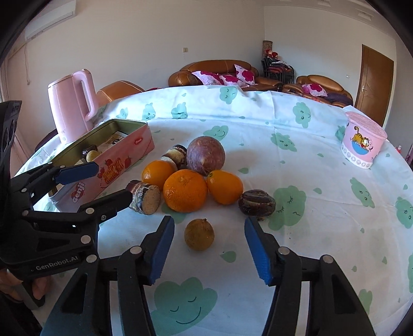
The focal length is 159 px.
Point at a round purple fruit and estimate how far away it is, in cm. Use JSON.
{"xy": [205, 155], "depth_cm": 17.4}
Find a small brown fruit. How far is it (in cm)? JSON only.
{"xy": [199, 234], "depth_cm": 12.5}
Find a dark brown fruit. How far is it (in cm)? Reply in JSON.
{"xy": [256, 201], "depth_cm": 13.4}
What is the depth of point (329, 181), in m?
0.182
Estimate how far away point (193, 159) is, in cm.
17.9
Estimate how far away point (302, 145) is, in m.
0.250
